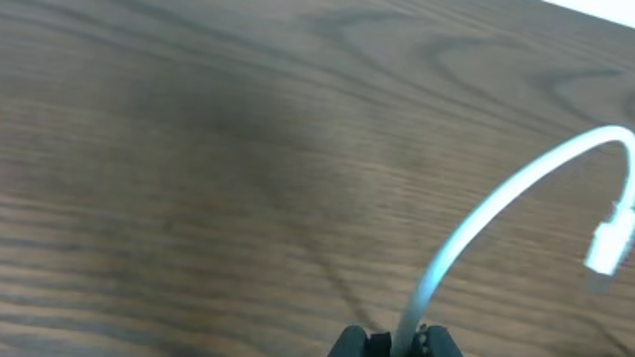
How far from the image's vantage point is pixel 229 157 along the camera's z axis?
14.27 inches

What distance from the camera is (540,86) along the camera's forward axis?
1.467 ft

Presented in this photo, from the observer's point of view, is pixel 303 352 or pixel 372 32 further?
pixel 372 32

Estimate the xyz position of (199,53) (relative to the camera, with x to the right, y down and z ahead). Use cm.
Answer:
(-8.1, -8.8, 39.0)

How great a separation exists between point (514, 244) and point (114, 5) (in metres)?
0.330

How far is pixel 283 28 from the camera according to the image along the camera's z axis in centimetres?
41.4

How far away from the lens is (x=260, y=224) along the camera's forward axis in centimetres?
34.9

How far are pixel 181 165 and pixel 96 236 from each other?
64 mm

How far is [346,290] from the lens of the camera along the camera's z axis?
0.342 metres

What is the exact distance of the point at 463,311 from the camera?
13.83 inches

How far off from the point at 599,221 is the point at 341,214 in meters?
0.215

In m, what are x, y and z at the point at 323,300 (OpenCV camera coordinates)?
(0.005, 0.075, 0.336)

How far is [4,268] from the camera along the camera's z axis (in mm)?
311

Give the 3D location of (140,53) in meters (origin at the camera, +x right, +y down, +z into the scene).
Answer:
(-0.118, -0.085, 0.380)

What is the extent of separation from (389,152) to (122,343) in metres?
0.207

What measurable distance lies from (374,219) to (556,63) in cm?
24.4

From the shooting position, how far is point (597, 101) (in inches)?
17.99

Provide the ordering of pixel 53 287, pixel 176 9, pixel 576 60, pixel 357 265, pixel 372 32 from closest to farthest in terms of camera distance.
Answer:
pixel 53 287 < pixel 357 265 < pixel 176 9 < pixel 372 32 < pixel 576 60

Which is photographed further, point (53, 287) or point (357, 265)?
point (357, 265)

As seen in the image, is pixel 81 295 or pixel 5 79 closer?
pixel 81 295

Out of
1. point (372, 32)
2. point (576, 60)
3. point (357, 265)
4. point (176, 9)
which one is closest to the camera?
point (357, 265)

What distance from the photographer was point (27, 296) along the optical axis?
308 millimetres

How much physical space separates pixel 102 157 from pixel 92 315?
3.72 inches
